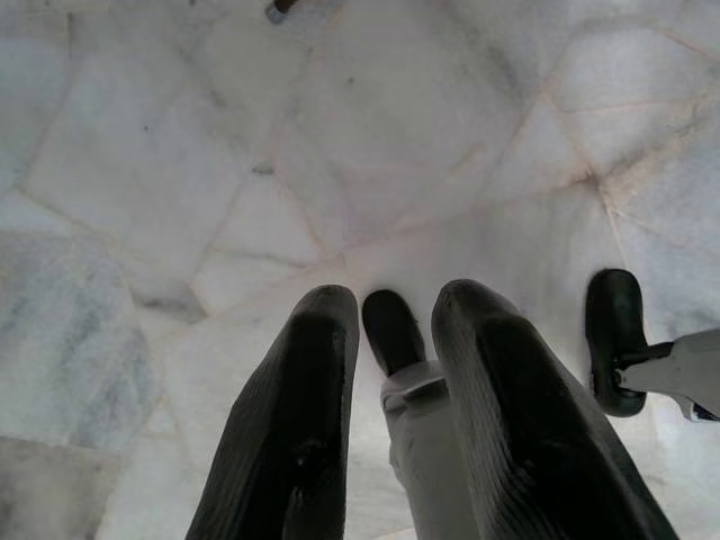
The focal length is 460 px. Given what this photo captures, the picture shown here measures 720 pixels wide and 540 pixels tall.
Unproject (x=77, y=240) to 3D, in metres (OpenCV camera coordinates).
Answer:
(-0.439, -0.045, 0.712)

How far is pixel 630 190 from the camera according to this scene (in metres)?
0.640

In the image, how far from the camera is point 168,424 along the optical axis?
2.302 ft

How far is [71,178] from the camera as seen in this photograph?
712 mm

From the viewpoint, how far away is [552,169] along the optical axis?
64.6 cm

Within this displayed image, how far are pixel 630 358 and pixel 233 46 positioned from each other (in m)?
0.702

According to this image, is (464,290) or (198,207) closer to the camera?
(464,290)

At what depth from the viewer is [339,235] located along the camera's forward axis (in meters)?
0.673

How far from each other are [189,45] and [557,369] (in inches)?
30.30

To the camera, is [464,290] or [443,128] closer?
[464,290]

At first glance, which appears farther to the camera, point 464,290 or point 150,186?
point 150,186

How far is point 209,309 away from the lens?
69.3 centimetres

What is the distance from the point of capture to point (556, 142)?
0.646 m

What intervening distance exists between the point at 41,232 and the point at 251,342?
14.76 inches

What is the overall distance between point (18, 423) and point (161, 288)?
0.316m

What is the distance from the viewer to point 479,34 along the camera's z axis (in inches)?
25.71

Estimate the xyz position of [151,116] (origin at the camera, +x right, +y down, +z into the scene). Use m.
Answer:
(-0.318, -0.232, 0.699)

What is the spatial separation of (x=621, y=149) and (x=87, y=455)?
2.995ft

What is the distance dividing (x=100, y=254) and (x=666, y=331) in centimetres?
83.7

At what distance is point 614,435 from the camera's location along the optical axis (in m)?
0.067

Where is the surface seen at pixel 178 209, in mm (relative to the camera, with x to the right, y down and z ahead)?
(-275, -89, 696)
